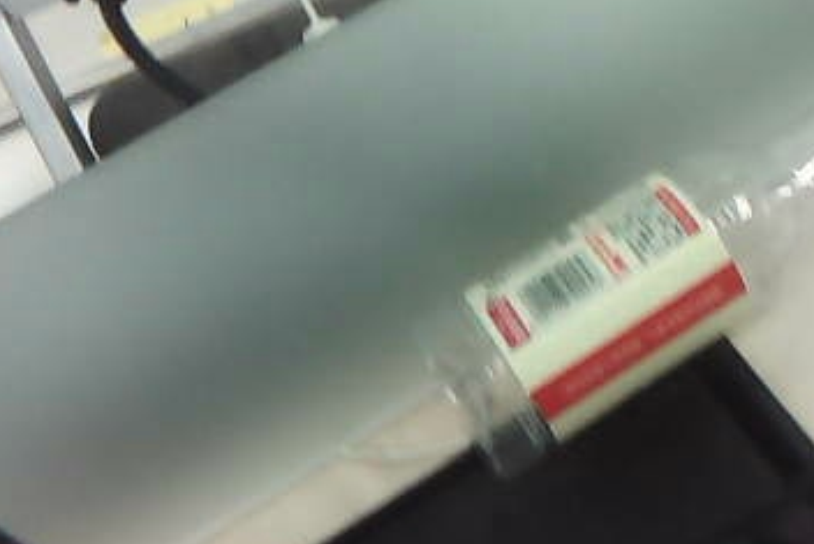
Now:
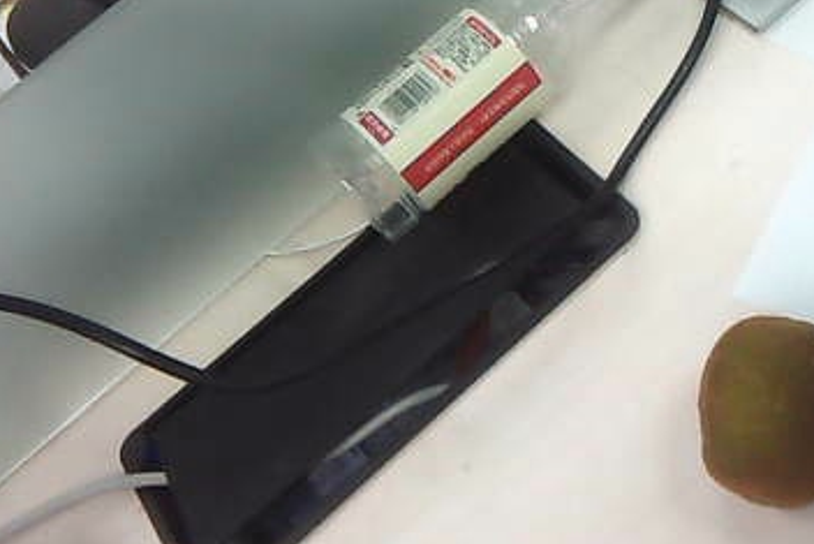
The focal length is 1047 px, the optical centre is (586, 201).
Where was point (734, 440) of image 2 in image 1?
out of view
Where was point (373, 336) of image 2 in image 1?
out of view
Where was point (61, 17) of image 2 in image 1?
[149, 113]
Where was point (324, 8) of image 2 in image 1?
[469, 149]
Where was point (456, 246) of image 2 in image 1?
[591, 506]
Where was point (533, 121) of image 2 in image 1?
[724, 340]
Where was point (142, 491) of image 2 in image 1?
out of view
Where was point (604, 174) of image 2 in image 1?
out of view
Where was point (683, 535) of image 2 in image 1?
out of view
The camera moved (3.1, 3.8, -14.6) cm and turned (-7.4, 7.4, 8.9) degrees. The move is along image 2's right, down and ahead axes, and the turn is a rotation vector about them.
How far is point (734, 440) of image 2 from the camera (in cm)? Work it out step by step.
Same point in image 1: out of view, so can't triangulate
Estimated depth ≈ 38.1 cm
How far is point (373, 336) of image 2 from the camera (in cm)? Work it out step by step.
Same point in image 1: out of view, so can't triangulate
Estimated depth ≈ 49.9 cm
